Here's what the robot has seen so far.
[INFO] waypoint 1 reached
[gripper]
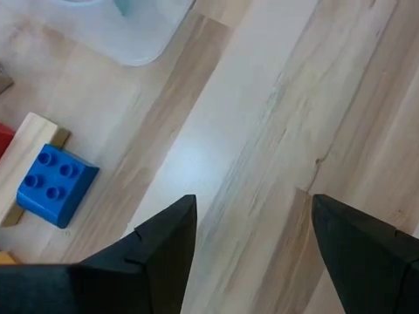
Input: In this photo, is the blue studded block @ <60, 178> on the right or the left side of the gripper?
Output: left
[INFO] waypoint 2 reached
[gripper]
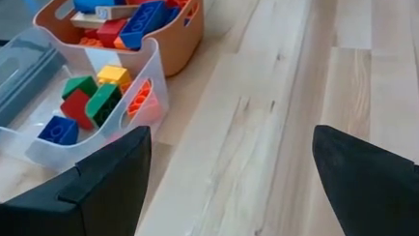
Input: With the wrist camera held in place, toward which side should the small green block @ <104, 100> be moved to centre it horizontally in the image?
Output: right
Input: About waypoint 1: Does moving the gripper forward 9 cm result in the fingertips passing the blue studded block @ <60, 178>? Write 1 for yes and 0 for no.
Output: 1
